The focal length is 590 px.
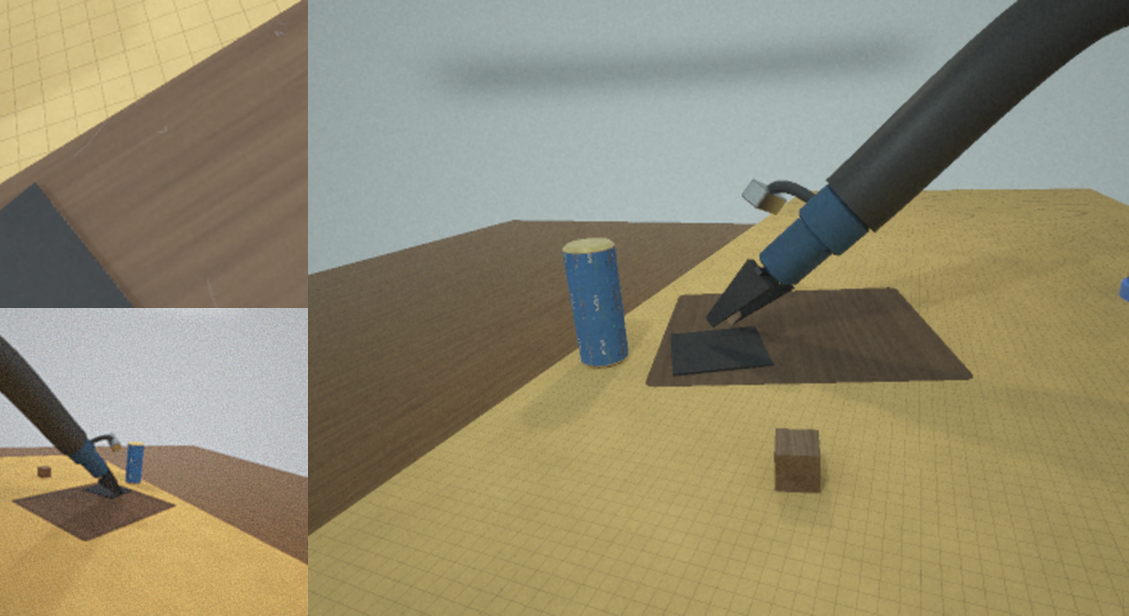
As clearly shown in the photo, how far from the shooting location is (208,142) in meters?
0.18

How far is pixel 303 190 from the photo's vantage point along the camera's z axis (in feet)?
0.53

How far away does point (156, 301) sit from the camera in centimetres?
15.5

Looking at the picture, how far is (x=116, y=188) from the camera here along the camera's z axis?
0.575 feet
